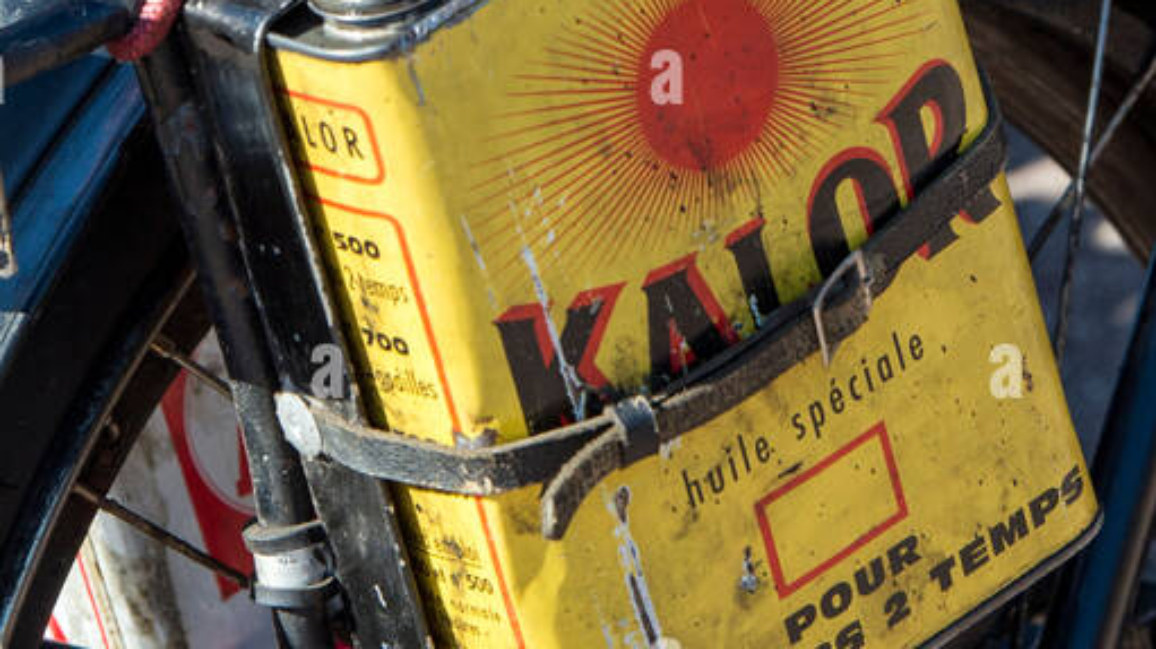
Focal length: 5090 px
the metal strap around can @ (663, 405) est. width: 0.01 metres
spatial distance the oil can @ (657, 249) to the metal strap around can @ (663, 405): 0.03 metres
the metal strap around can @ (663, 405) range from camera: 1.08 metres
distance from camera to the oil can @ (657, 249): 1.09 metres
